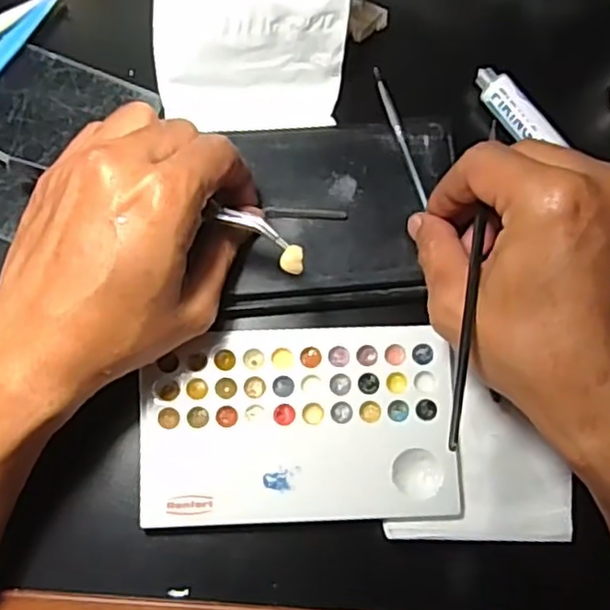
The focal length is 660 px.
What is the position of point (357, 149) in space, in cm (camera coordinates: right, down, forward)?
(2.6, -7.7, 34.9)

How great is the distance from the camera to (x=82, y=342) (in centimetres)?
25.2

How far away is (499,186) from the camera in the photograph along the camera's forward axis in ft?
0.868

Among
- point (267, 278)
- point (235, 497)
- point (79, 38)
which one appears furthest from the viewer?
point (79, 38)

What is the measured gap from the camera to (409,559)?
0.305 metres

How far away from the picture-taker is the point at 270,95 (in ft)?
1.183

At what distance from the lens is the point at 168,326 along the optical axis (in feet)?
0.897

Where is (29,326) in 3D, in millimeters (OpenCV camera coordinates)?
(-106, 9, 251)

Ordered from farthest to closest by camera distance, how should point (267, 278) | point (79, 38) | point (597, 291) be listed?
1. point (79, 38)
2. point (267, 278)
3. point (597, 291)

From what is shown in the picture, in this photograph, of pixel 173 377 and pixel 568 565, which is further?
pixel 568 565

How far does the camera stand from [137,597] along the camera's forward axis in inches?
11.45

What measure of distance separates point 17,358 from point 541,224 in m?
0.201

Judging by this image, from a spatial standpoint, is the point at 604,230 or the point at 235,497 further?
the point at 235,497

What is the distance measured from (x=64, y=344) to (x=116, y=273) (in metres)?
0.034

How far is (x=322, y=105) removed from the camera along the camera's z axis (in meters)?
0.363

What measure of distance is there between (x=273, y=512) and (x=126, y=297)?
121 mm

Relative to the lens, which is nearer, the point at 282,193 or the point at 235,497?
the point at 235,497

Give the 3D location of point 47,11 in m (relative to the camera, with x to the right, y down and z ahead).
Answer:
(-0.134, -0.149, 0.363)

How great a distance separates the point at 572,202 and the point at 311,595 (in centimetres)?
20.4

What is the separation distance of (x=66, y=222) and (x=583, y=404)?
8.24 inches

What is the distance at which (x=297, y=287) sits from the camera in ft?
1.081

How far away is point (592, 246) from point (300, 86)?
18.5cm

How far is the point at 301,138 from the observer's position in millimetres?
348
